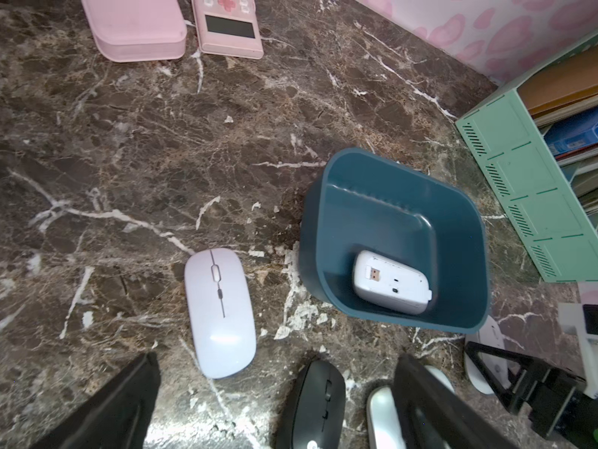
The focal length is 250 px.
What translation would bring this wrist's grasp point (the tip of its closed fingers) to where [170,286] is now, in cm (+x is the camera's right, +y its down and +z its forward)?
(-11.4, 0.6, 13.4)

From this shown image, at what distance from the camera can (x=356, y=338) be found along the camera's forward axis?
0.309 m

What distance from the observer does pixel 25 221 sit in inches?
7.40

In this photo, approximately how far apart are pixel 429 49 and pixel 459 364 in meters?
0.516

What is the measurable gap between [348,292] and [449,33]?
538 mm

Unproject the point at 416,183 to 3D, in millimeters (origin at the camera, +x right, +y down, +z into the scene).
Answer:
(145, -48, 330)

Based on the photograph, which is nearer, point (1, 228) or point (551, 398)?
point (1, 228)

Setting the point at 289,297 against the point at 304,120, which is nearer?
the point at 289,297

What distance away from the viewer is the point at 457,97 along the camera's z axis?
51.3cm

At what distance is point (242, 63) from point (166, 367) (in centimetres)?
33.2

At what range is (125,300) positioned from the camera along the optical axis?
21.0 cm

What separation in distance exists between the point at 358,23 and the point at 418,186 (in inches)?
11.55

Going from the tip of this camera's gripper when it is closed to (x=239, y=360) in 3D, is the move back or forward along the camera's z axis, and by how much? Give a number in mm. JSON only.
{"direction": "forward", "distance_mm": 132}

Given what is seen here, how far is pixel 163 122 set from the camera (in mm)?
255

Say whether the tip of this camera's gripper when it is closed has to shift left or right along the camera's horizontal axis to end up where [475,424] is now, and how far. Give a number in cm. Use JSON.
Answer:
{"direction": "right", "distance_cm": 5.3}

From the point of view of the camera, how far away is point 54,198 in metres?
0.200

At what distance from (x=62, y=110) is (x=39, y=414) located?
24.2 cm

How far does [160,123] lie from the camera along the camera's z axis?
253 mm

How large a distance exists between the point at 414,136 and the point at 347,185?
18.0cm

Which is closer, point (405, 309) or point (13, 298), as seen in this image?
point (13, 298)

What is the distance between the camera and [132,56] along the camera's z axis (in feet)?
0.802

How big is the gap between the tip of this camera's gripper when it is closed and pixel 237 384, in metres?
0.181

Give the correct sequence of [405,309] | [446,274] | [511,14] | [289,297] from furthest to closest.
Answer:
[511,14] > [446,274] > [405,309] > [289,297]

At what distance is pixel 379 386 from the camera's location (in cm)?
31.0

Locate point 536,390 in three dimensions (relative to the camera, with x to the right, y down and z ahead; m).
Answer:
(0.259, 0.171, 0.304)

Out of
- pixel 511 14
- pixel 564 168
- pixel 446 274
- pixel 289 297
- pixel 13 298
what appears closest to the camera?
pixel 13 298

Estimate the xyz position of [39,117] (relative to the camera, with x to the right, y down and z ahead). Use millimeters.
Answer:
(-238, -92, 206)
